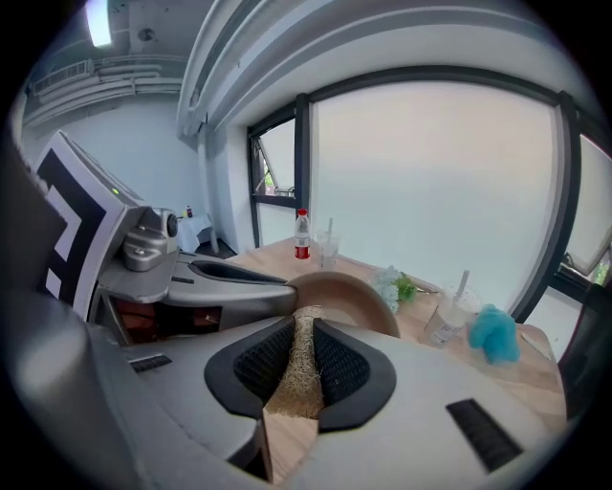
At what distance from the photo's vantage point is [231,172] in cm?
142.4

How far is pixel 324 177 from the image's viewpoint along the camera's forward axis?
1.010m

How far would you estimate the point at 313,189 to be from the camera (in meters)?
1.109

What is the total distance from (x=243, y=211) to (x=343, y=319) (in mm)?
1816

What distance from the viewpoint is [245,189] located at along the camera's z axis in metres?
1.598

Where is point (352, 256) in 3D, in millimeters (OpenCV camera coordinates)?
(343, 88, 1045)

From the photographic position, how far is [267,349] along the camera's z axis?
0.236ft

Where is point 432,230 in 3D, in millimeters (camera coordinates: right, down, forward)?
(679, -76, 628)

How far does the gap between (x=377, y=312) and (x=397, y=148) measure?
89.5cm

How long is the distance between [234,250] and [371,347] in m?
2.135

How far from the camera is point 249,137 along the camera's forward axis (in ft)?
4.517

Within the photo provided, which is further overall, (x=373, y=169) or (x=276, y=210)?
(x=276, y=210)

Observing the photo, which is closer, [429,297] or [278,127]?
[429,297]

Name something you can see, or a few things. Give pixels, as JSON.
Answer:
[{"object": "straw-coloured fibre scrubber", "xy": [296, 395]}]

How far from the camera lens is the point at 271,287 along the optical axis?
0.108 m

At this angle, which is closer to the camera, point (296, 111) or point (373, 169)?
point (373, 169)

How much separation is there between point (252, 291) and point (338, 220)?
100.8cm

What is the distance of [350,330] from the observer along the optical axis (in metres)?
0.083
